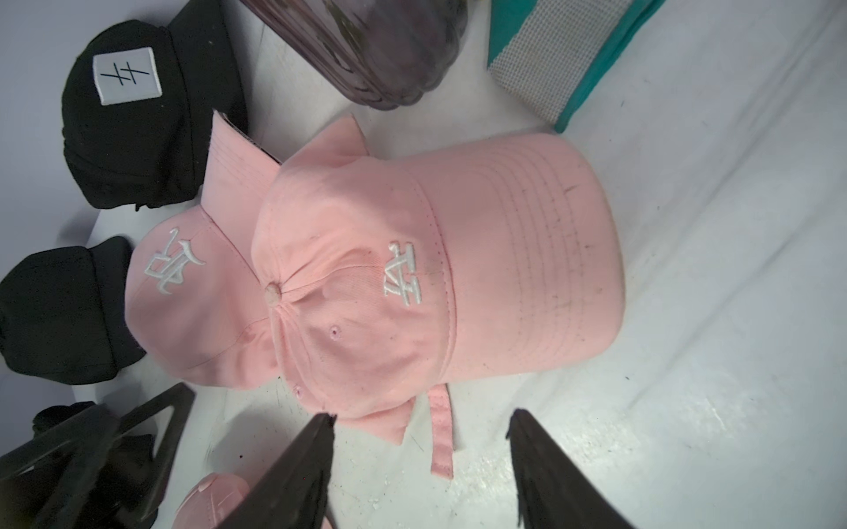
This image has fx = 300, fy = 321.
Looking at the wrist camera feed, what's the up/down separation between the black cap at (136, 142) and the gripper's pointing line? Give it in inches. A rough figure will do. Spell it out.
Up by two inches.

Suppose you drive the end effector forward by 20 inches. Would you still come up short of the black cap at (136, 142)? True or false?
False.

In the direction the fingers point, how far is the white tag at (125, 70) ahead of the jaws? Give it in inches. A rough figure will do. Spell it out.
Ten inches.

By how much, and which way, is the white tag at (125, 70) off to the side of the gripper? Give it in inches. A rough figure will do. Spell it out.
Left by eleven inches.

With respect to the gripper, is the black cap at (136, 142) located on the left or on the right?
Left.

